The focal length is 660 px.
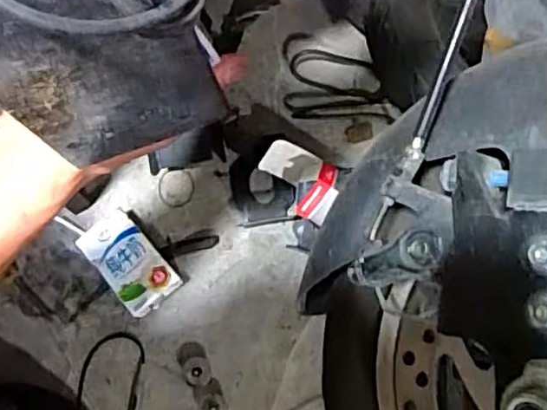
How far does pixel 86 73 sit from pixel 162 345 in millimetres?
512

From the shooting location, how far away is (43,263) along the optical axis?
753 mm

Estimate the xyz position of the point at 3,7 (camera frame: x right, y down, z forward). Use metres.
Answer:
(-0.090, -0.066, 0.217)

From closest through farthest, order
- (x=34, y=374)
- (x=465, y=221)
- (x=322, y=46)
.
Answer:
1. (x=465, y=221)
2. (x=34, y=374)
3. (x=322, y=46)

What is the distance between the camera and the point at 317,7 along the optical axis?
0.82 meters

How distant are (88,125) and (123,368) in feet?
1.58

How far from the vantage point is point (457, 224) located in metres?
0.22

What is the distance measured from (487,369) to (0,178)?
290mm

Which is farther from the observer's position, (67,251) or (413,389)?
(67,251)

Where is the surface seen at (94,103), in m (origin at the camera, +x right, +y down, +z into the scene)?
(-0.082, -0.047, 0.300)

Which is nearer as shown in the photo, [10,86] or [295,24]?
[10,86]

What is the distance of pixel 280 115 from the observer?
788 millimetres

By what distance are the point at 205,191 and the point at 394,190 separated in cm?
53.7

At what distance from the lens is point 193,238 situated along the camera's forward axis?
758 millimetres

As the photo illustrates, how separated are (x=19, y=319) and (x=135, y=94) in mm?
526

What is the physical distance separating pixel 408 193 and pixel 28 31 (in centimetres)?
15.2

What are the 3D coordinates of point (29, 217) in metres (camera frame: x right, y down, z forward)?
(-0.145, 0.007, 0.387)

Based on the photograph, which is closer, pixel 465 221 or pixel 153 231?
pixel 465 221

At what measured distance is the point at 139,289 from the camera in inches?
27.94

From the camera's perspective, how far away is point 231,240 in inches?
29.95

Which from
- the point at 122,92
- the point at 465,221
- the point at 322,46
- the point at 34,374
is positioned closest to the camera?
the point at 465,221

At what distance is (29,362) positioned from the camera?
28.94 inches

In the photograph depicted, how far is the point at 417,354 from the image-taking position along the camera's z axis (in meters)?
0.26
